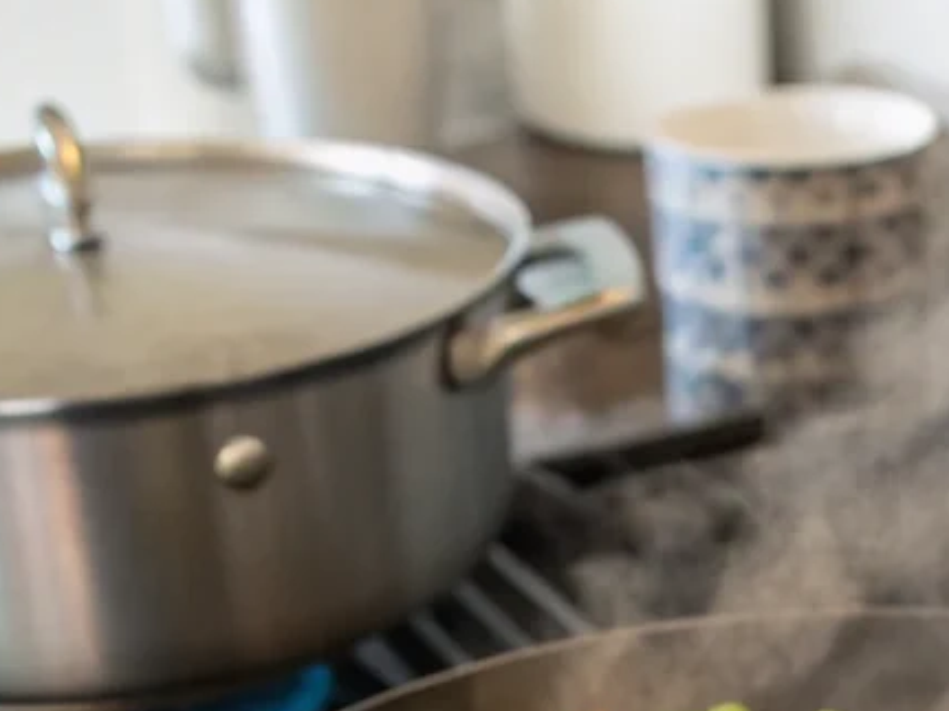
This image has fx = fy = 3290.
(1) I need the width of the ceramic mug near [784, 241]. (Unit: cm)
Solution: 9.0 centimeters.
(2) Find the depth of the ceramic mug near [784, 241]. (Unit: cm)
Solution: 100.9 centimeters.
